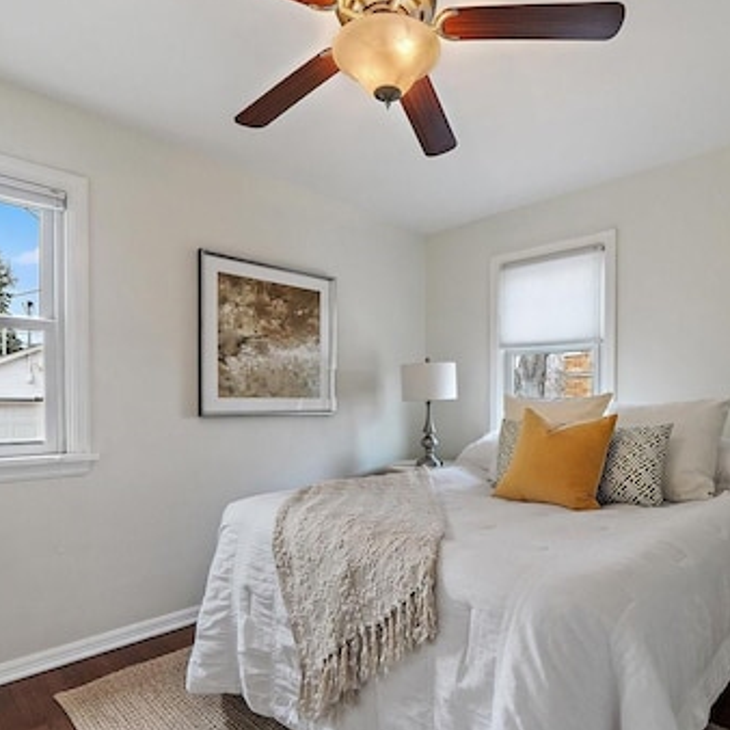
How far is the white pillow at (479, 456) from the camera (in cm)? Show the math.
Opposite edges: (489, 432), (489, 481)
Physical size ≈ 25.3 cm
Size in the image = 481 − 432 = 49 px
Focal length ≈ 530 px
Depth = focal length × physical size ÷ size in the image = 530 × 25.3 ÷ 49 = 273.7 cm
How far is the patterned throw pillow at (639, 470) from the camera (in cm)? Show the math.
Opposite edges: (634, 425), (634, 505)
Physical size ≈ 30.9 cm
Size in the image = 505 − 425 = 80 px
Depth = focal length × physical size ÷ size in the image = 530 × 30.9 ÷ 80 = 204.7 cm
